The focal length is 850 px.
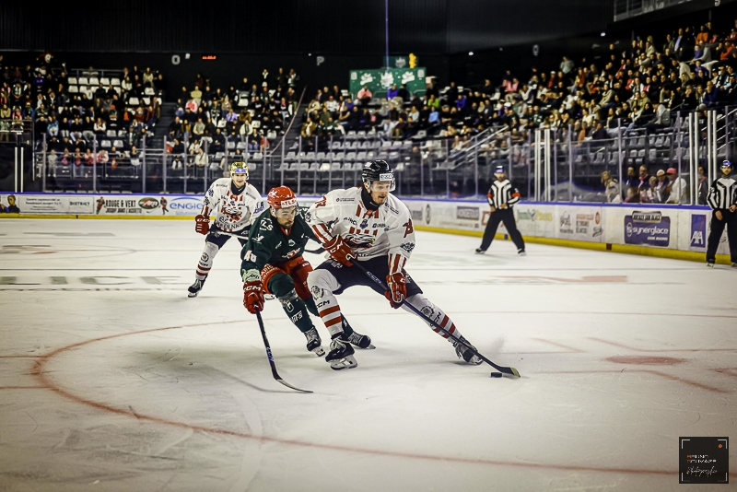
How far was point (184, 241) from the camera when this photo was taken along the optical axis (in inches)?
666

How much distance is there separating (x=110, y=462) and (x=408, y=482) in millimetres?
1211

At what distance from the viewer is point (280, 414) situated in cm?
425

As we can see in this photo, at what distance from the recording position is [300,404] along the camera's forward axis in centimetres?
445

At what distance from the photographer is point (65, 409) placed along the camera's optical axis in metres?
4.27

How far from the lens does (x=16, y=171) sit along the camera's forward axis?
23.2 meters

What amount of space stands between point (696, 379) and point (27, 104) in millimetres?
25343

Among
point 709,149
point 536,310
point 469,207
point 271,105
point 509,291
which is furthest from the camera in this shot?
point 271,105

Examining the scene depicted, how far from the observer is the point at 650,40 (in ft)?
66.3

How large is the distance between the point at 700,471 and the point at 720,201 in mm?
9921

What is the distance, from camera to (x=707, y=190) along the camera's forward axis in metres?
13.3

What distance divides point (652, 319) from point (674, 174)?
6.98 metres

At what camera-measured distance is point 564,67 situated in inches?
947

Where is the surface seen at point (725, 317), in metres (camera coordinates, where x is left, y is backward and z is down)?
(-3.24, -7.71, 0.65)

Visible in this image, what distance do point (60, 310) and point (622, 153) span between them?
34.4ft

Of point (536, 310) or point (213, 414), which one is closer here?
point (213, 414)

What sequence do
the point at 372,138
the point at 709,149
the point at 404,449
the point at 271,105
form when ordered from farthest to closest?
the point at 271,105, the point at 372,138, the point at 709,149, the point at 404,449

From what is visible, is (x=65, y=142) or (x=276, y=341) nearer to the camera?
(x=276, y=341)

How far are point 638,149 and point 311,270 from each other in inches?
392

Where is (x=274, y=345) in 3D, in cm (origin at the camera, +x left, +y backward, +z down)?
(68, -620, 73)

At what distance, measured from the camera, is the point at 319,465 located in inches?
135

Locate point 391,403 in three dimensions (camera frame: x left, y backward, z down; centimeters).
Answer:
(-12, -450, 83)

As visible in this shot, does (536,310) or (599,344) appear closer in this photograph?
(599,344)
